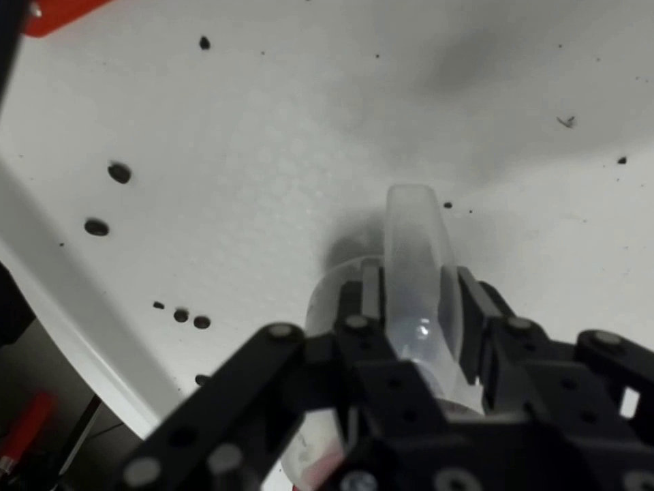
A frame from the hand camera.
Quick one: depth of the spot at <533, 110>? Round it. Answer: 20 centimetres
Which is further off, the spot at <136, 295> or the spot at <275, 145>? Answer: the spot at <136, 295>
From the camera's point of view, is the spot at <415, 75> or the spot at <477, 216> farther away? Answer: the spot at <477, 216>
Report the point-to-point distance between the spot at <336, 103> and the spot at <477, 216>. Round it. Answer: 8 centimetres
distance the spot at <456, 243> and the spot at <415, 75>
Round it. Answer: 8 centimetres
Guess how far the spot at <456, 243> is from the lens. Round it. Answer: 24 centimetres
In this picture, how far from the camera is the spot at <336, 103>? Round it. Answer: 21 centimetres
